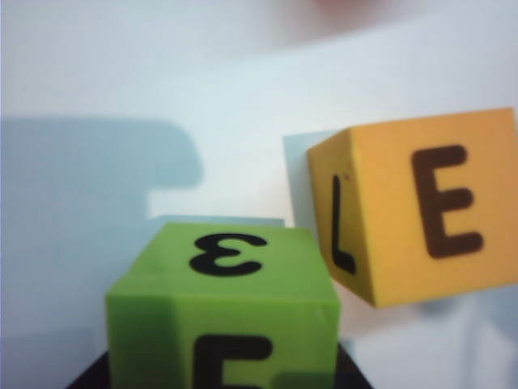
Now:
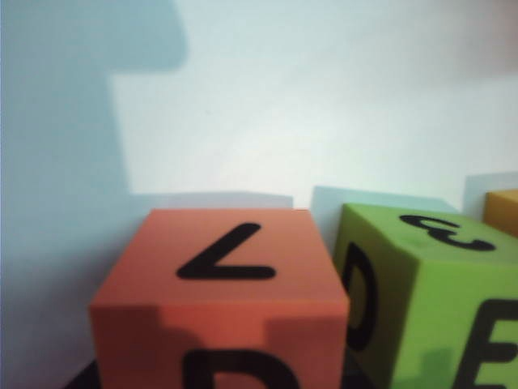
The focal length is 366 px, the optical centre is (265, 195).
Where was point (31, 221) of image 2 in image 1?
out of view
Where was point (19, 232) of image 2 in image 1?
out of view
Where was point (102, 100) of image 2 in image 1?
out of view
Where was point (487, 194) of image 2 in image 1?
[306, 152]
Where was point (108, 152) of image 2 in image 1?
out of view
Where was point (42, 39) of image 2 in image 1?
out of view
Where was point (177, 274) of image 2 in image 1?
on the gripper
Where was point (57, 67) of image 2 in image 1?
out of view
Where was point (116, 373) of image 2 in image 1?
on the gripper
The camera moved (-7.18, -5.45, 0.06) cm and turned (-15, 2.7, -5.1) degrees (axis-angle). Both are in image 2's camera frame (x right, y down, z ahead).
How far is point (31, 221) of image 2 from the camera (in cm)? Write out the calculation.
Match in image 1: out of view, so can't triangulate
Depth ≈ 11.8 cm
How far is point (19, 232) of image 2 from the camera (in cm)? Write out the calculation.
Match in image 1: out of view, so can't triangulate
Depth ≈ 11.8 cm
